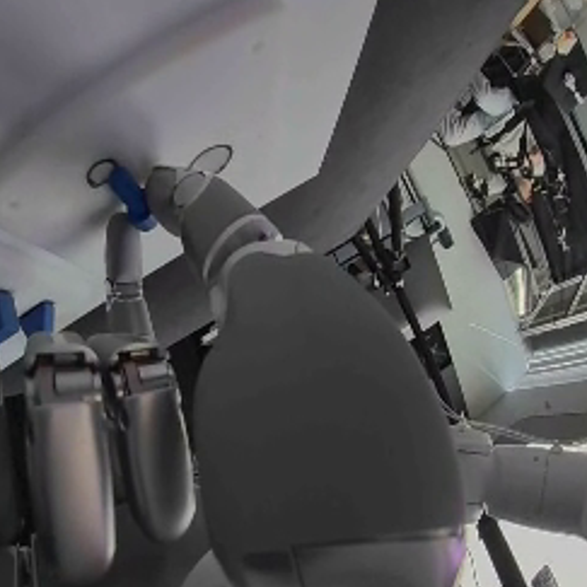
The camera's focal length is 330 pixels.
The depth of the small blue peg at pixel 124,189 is 10.1 centimeters.
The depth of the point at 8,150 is 6.4 centimeters.
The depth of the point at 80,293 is 16.4 centimeters.
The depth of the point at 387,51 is 16.1 centimeters.
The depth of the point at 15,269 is 10.2 centimeters.
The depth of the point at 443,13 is 15.3 centimeters.
